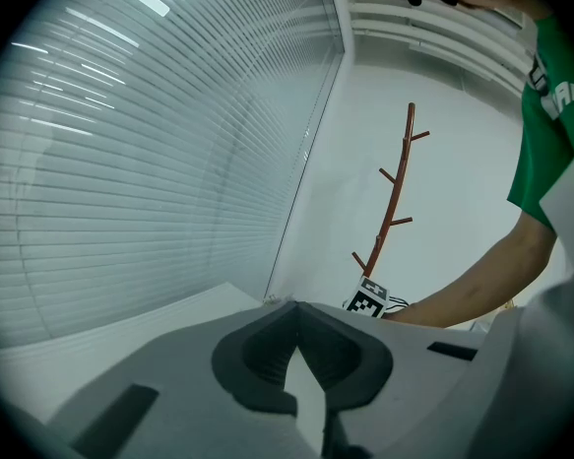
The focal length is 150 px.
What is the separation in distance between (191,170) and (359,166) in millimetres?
870

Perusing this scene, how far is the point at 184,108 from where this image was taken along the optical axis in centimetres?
21.1

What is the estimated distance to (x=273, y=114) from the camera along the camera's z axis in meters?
0.431

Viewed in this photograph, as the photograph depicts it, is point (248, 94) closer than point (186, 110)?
No

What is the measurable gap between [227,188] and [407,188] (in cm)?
102.2

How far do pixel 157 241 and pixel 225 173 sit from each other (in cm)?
23.6

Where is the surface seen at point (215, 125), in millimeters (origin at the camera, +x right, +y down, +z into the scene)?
(-168, -240, 286)

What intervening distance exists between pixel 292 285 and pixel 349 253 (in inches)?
15.69

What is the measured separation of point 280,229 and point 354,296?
583 mm

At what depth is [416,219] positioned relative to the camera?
2.497ft

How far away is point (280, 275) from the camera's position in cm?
89.7

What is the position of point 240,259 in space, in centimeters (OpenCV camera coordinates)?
(-18.0, 11.6, 55.8)

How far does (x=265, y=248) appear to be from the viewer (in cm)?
70.3

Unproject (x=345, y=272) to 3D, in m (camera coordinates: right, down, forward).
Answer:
(0.355, 0.265, 0.854)

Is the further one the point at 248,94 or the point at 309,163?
the point at 309,163

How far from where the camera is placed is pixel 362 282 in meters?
0.251

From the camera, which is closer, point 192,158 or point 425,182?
point 192,158

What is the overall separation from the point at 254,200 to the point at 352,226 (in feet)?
1.959

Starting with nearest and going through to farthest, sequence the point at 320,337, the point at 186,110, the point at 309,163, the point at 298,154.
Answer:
the point at 320,337 → the point at 186,110 → the point at 298,154 → the point at 309,163

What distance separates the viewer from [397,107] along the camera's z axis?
0.756 metres

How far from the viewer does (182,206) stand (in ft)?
0.969

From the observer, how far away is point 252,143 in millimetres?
410

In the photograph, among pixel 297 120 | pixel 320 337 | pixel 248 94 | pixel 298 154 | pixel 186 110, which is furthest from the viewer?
pixel 298 154
